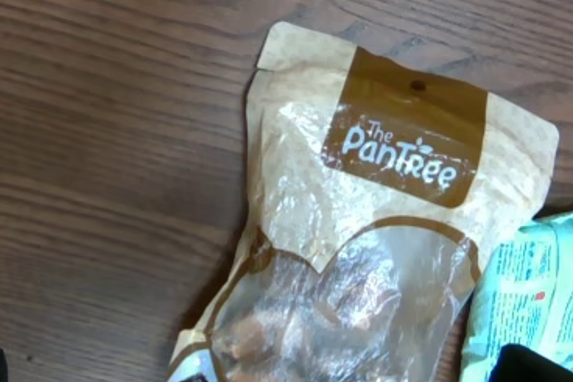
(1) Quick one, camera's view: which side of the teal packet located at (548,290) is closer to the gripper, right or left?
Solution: left
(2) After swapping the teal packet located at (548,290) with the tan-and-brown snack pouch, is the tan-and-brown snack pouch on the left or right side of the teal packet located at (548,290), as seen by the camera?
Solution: right
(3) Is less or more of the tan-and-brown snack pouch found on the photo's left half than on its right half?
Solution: less
